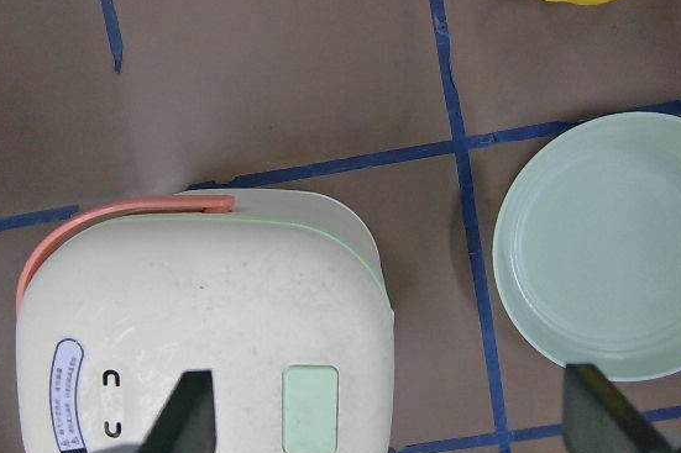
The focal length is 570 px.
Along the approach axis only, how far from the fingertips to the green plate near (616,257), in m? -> 0.270
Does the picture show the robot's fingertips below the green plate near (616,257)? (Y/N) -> Y.
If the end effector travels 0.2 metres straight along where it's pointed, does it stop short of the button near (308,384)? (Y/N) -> N.
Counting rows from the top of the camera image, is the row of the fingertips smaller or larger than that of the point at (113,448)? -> Smaller.
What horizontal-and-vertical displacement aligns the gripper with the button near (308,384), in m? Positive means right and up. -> -0.029, -0.051
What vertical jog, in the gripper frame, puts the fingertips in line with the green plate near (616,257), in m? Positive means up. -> -0.032
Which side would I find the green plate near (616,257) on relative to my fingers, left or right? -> right
